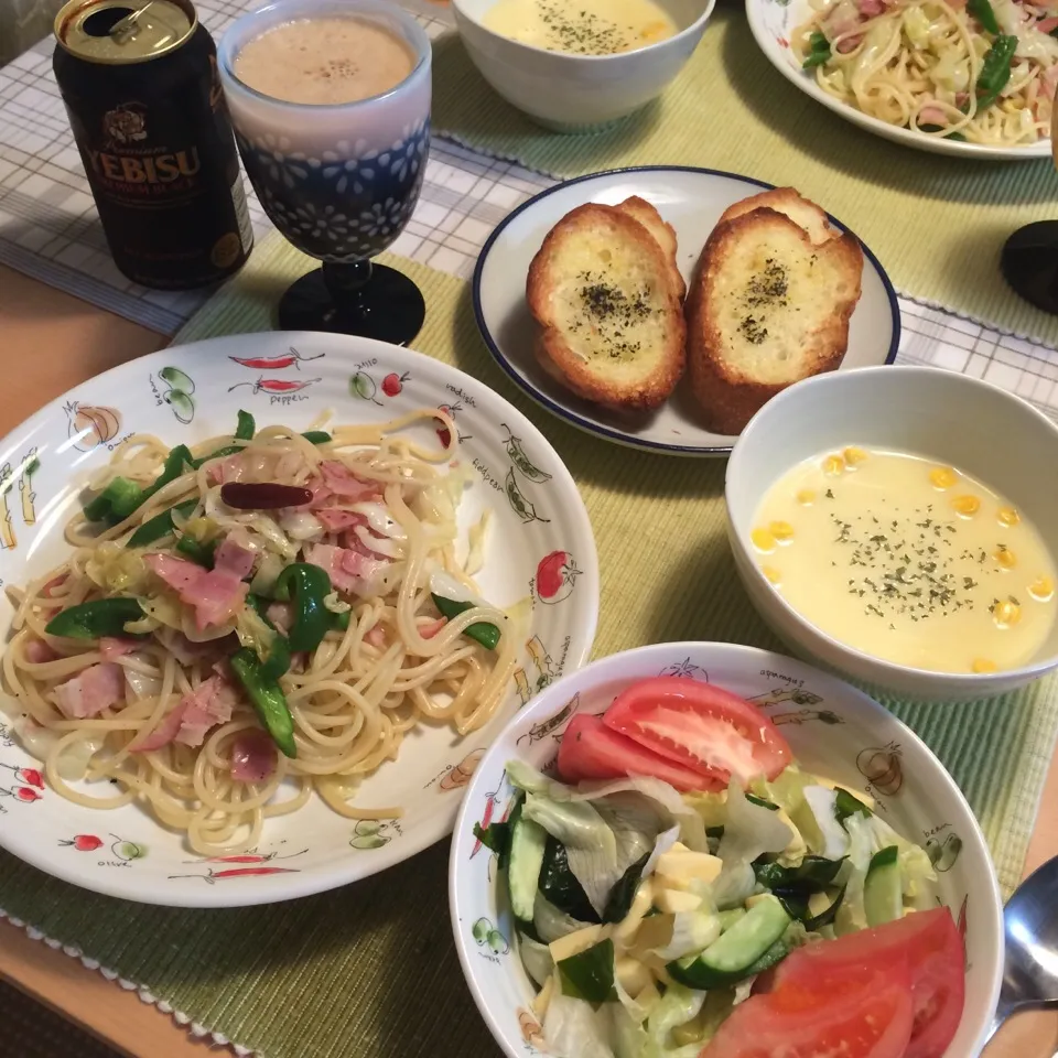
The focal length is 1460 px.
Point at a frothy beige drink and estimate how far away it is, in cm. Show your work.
Location: (325, 62)
Edges: (235, 64), (413, 57)
Size in pixels = sqrt((413 - 235)^2 + (64 - 57)^2) = 178 px
Actual size ≈ 6.9 cm
Distance = focal length * actual size / size in pixels = 1460 * 6.9 / 178 = 56.6 cm
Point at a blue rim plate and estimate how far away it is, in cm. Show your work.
Location: (692, 231)
Edges: (474, 288), (897, 304)
Size in pixels = sqrt((897 - 474)^2 + (304 - 288)^2) = 423 px
Actual size ≈ 18.7 cm
Distance = focal length * actual size / size in pixels = 1460 * 18.7 / 423 = 64.5 cm
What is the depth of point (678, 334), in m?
0.618
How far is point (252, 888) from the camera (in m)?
0.456
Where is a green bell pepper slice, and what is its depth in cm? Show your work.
Location: (266, 699)
Edges: (239, 649), (295, 756)
Size in pixels = sqrt((295 - 239)^2 + (756 - 649)^2) = 121 px
Actual size ≈ 4.2 cm
Distance = focal length * actual size / size in pixels = 1460 * 4.2 / 121 = 50.7 cm
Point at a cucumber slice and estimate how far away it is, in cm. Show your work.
Location: (735, 948)
Edges: (686, 984), (787, 913)
Size in pixels = sqrt((787 - 686)^2 + (984 - 913)^2) = 123 px
Actual size ≈ 3.6 cm
Distance = focal length * actual size / size in pixels = 1460 * 3.6 / 123 = 42.7 cm
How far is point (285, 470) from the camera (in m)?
0.548
